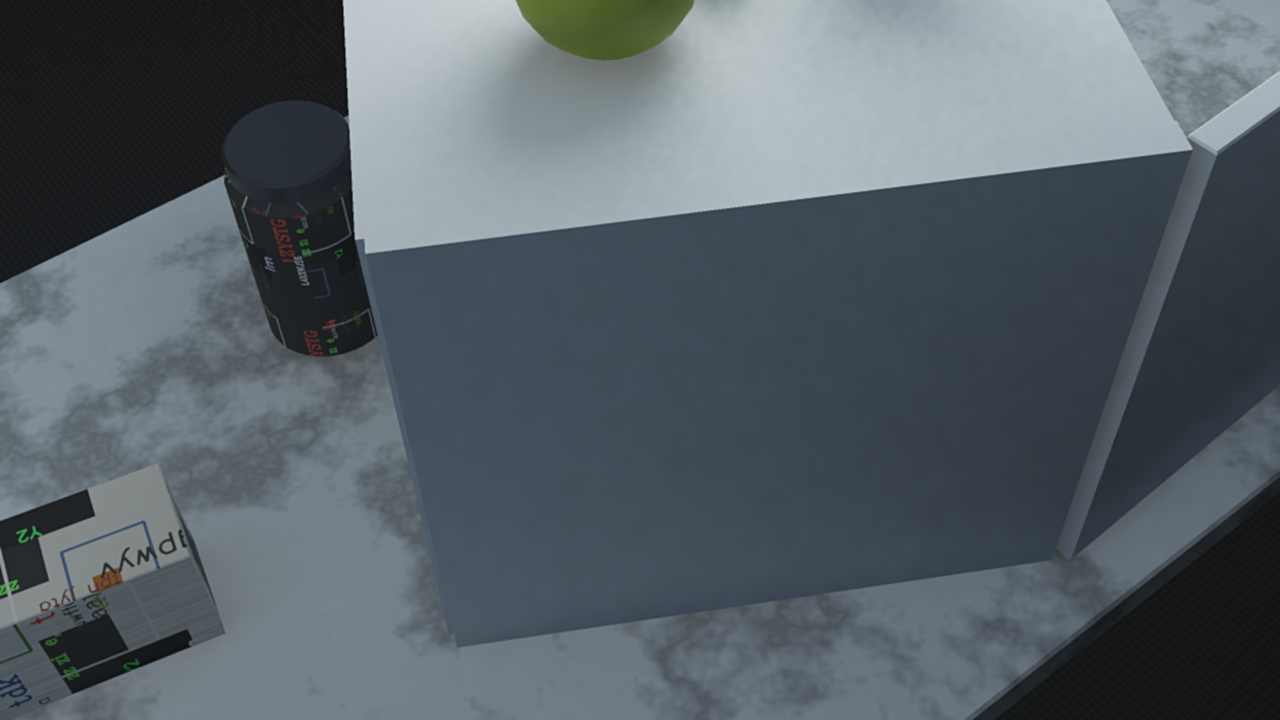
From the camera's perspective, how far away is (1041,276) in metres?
0.624

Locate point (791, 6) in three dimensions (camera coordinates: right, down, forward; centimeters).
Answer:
(6.4, -14.8, 64.2)

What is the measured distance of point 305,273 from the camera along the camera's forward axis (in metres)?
0.842

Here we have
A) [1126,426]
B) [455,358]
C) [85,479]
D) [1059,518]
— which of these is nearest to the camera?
[455,358]

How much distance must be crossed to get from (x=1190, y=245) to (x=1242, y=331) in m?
0.151

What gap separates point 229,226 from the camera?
97.6 cm

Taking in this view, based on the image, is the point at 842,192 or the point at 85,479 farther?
the point at 85,479

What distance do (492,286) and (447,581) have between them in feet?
0.673

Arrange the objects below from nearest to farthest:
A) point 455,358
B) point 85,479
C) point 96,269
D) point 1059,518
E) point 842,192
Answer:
point 842,192
point 455,358
point 1059,518
point 85,479
point 96,269

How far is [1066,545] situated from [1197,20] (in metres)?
0.477

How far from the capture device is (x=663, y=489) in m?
0.699

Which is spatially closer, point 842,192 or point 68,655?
point 842,192

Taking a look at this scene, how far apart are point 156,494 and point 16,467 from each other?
154mm

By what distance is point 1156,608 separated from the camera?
1854 millimetres

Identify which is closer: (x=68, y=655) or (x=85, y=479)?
(x=68, y=655)

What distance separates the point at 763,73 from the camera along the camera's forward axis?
24.22 inches

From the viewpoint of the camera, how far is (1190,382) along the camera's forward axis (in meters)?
0.746

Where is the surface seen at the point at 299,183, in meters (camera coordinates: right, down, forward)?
(-0.177, -0.092, 0.797)

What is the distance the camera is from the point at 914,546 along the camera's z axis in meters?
0.772

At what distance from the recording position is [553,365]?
620 millimetres

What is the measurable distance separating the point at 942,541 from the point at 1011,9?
27.3 centimetres

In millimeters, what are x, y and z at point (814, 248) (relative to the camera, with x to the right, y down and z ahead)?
(67, -43, 590)

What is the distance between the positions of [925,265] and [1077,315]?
8.4cm
